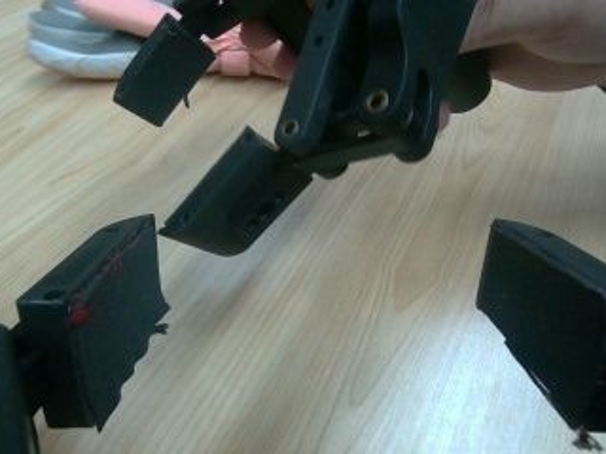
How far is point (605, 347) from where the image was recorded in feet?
0.218

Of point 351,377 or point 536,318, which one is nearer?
point 536,318

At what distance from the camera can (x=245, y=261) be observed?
0.779 ft

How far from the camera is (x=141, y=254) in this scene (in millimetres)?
85

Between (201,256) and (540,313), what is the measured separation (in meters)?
0.188

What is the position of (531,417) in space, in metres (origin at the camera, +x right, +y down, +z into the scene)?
(0.111, 0.093, 0.205)

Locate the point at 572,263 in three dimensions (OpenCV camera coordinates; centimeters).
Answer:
(4.8, 0.7, 7.6)

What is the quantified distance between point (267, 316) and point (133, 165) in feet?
0.463

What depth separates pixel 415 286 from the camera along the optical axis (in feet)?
0.785

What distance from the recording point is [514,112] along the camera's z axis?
1.120ft

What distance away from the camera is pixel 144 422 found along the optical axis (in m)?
0.184

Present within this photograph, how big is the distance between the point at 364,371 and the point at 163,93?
0.528 feet

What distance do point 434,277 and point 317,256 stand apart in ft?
0.228

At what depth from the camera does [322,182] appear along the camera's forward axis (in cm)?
27.9

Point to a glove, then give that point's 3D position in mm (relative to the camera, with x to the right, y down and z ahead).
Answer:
[84, 44], at (-163, -136, 297)

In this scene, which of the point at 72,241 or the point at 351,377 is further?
the point at 72,241

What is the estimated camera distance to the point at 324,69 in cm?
9.8

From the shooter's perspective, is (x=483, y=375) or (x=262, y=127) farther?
(x=262, y=127)
